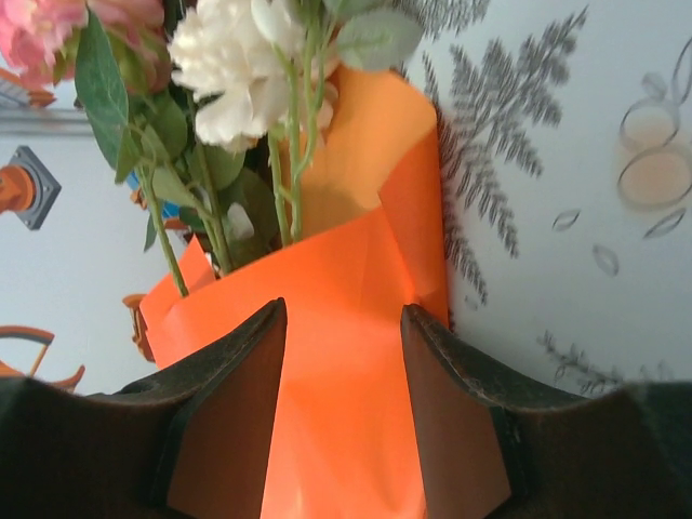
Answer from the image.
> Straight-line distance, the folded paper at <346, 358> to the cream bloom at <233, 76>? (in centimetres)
12.1 cm or so.
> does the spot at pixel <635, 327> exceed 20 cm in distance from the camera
nope
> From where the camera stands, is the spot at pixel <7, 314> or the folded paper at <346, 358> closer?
The nearer one is the folded paper at <346, 358>.
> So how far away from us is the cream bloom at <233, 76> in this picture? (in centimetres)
It's 16.9 cm away.
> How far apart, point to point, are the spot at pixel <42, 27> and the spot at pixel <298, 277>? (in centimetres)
Just about 19.4 cm.
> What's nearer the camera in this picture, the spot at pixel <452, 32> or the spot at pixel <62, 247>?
Pretty sure it's the spot at pixel <452, 32>.
